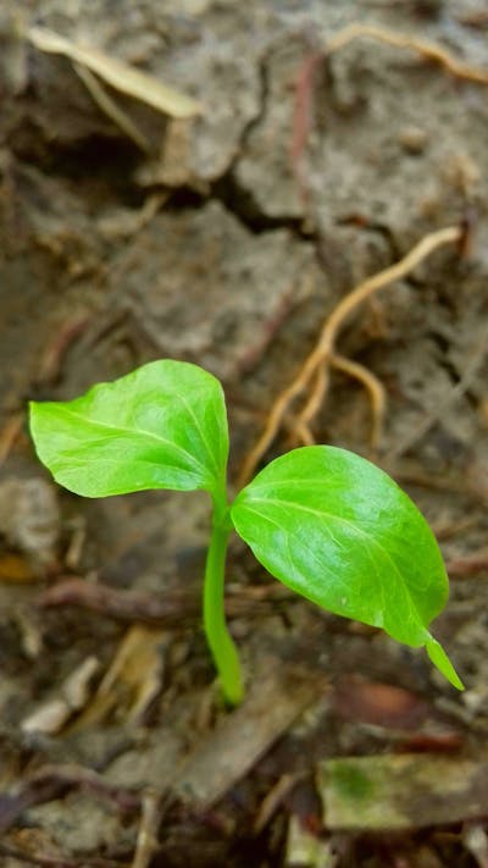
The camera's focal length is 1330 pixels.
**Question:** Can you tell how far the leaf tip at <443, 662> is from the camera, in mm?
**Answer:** From the viewpoint of this photo, the leaf tip at <443, 662> is 143 mm away.

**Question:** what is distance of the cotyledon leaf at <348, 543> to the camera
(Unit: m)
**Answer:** The distance between the lens and the cotyledon leaf at <348, 543> is 0.143 m.

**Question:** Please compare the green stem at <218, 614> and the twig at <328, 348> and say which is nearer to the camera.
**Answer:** When the green stem at <218, 614> and the twig at <328, 348> are compared by distance to the camera, the closer is the green stem.

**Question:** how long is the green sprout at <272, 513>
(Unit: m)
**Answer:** In the real world, the longest dimension of the green sprout at <272, 513> is about 0.051 m.

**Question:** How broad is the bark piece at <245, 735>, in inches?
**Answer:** The physical width of the bark piece at <245, 735> comes out to 0.3 in.

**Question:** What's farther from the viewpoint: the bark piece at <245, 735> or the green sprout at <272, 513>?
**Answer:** Ranking the bark piece at <245, 735> and the green sprout at <272, 513> by depth, the farther comes out as the bark piece.

